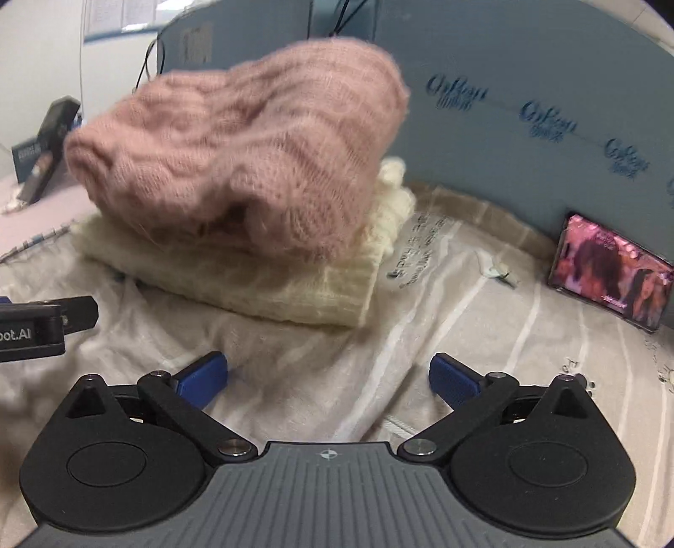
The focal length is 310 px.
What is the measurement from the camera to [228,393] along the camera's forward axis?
137 mm

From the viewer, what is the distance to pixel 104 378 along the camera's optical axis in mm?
125

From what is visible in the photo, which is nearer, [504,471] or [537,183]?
[504,471]

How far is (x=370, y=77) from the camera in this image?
13.5 cm

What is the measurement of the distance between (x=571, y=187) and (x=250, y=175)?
0.914 feet

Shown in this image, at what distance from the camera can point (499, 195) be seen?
0.256m

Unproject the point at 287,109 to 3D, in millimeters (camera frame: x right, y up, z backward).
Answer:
(-17, 72, -118)

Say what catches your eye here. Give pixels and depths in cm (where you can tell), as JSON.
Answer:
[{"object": "cream sweater", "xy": [274, 287], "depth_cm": 16.4}, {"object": "blue foam board", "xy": [527, 106], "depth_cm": 20.2}, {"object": "pink sweater", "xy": [253, 156], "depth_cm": 10.3}, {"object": "lit screen", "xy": [611, 274]}]

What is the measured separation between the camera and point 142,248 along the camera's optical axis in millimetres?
177

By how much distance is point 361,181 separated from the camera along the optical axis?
0.419 feet

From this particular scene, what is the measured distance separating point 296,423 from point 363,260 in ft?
0.261

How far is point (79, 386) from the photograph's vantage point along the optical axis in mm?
67

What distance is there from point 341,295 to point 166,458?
0.118 metres

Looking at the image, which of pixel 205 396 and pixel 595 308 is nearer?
pixel 205 396

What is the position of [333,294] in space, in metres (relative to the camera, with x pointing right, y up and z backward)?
(0.003, -0.006, -0.158)

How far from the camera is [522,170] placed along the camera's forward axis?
23.3cm

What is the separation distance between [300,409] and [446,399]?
0.061 meters

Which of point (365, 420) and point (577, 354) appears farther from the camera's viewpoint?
point (577, 354)
